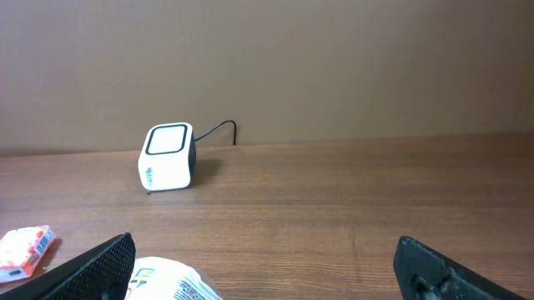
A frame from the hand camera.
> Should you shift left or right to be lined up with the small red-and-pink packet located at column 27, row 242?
Left, judging by the image.
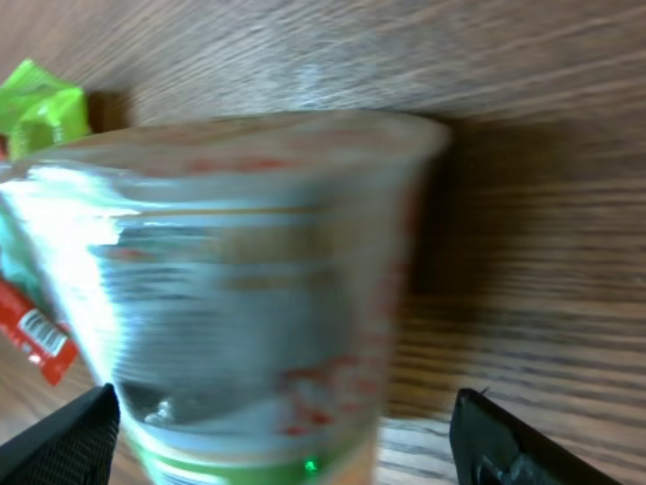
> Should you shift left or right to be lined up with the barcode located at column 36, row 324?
Left, judging by the image.
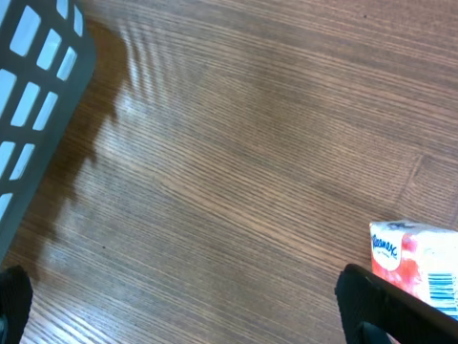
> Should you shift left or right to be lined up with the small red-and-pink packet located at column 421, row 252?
Right, judging by the image.
